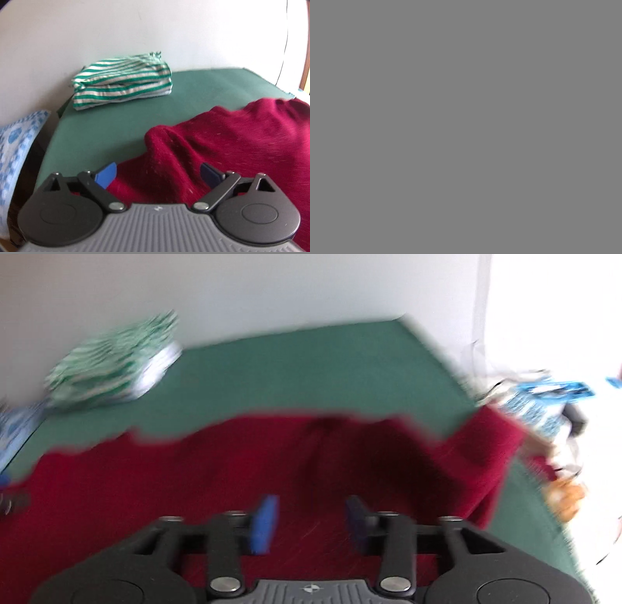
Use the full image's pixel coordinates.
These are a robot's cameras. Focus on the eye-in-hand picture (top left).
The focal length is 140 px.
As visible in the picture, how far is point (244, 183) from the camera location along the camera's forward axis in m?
0.077

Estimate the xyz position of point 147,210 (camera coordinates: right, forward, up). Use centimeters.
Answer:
(-0.4, 5.6, -3.6)

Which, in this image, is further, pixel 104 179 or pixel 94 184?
pixel 104 179

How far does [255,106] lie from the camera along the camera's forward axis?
0.869 feet

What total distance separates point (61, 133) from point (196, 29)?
1.851 feet

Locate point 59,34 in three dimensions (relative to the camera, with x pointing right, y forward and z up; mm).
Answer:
(-332, 315, 327)

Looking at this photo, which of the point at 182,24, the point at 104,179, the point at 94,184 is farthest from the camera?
the point at 182,24

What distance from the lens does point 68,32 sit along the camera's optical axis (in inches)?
12.85

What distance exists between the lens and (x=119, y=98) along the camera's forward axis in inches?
12.08

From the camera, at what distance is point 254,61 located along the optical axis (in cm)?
58.3

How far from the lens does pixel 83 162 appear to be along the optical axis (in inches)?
6.89

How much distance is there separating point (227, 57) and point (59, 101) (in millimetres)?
764

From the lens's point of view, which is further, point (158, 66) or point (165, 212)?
point (158, 66)

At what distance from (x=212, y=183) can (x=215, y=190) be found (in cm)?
3.1

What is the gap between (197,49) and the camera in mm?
502

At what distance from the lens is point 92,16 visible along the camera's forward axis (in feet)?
1.051

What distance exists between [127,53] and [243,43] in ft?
1.817
